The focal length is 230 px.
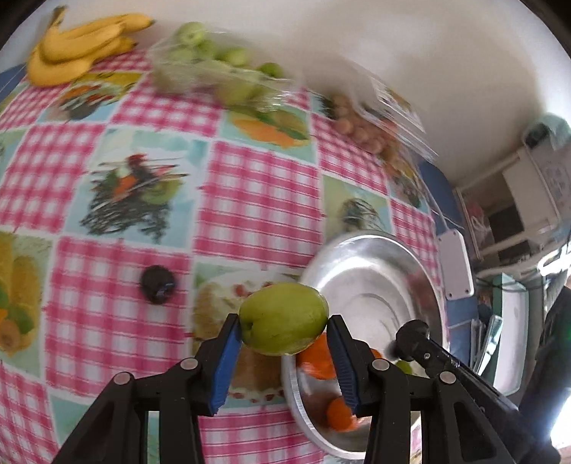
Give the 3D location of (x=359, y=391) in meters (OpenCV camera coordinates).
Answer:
(0.024, 0.050, 0.060)

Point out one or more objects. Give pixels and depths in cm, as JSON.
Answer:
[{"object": "checked tablecloth", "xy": [255, 203], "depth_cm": 21.4}, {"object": "dark plum", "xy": [158, 284], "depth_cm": 13.5}, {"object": "metal bowl", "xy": [373, 264], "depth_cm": 24.6}, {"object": "green fruit", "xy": [284, 317], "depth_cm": 9.2}]

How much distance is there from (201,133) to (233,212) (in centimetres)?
9.6

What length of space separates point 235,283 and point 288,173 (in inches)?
5.08

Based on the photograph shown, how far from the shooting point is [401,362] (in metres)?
0.202

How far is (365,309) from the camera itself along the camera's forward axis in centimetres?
22.6

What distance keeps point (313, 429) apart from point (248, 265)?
141 millimetres

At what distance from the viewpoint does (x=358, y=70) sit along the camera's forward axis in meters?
0.293

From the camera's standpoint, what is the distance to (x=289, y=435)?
14.2cm

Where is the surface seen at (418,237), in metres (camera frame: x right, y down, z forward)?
(0.208, 0.003, 0.323)

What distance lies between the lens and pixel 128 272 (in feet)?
0.472

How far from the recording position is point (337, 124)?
12.59 inches

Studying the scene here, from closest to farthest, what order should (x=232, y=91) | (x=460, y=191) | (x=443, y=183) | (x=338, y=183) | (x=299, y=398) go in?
(x=299, y=398) < (x=232, y=91) < (x=338, y=183) < (x=443, y=183) < (x=460, y=191)

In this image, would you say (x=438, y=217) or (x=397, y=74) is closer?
(x=397, y=74)

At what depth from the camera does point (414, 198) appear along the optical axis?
0.353 meters

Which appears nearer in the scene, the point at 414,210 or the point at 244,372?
the point at 244,372

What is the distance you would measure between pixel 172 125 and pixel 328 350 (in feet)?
0.832

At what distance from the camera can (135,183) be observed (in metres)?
0.170
